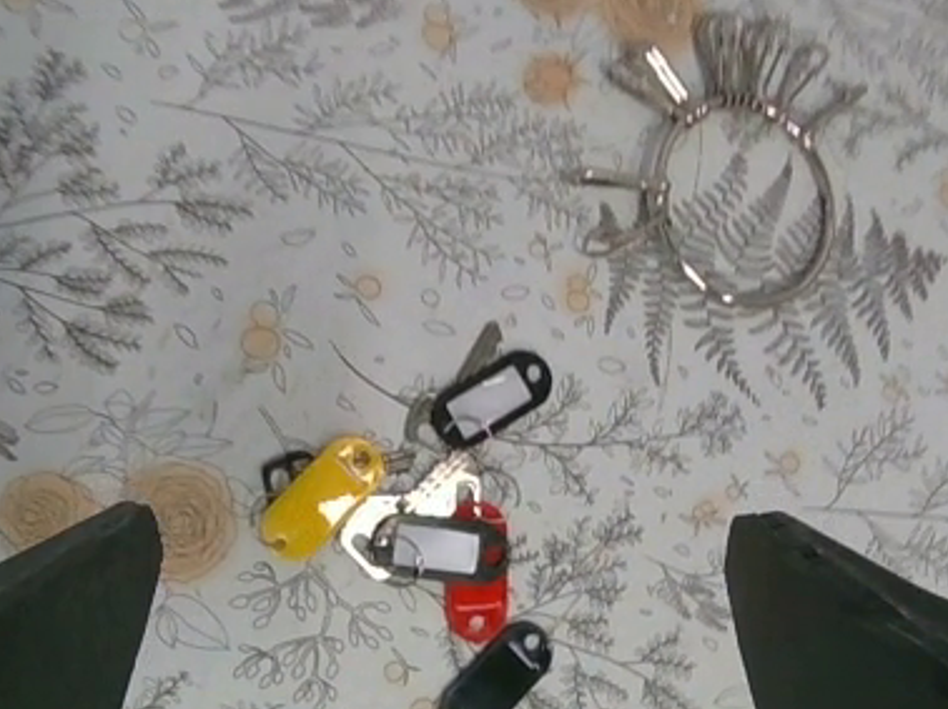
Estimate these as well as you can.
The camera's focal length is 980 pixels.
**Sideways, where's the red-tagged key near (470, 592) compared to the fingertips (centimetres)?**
right: 0.7 centimeters

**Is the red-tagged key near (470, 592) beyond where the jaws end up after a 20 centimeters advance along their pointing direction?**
no

